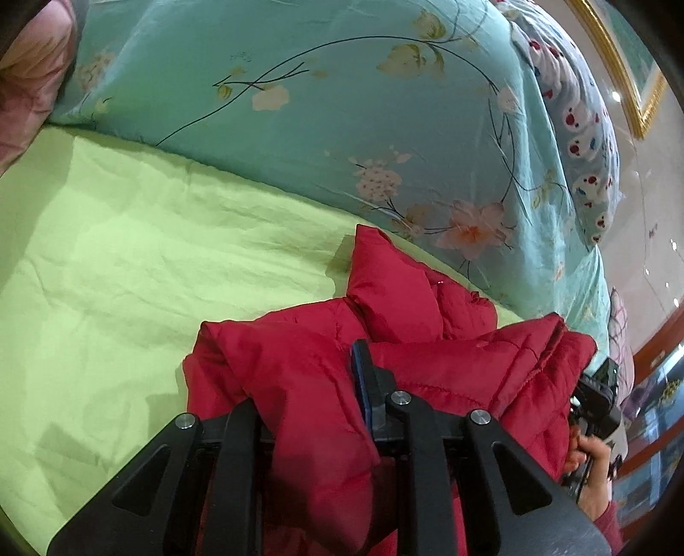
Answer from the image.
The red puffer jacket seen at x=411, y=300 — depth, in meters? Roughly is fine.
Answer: The red puffer jacket seen at x=411, y=300 sits about 0.23 m away.
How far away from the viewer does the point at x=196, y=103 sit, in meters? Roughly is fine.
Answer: About 0.17 m from the camera.
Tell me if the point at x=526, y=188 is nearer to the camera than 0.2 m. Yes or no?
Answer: No.
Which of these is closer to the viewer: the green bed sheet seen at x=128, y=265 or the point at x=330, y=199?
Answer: The closer one is the green bed sheet seen at x=128, y=265.
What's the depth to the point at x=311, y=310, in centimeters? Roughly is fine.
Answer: Roughly 21 cm.
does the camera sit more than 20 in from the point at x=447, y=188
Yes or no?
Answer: No.
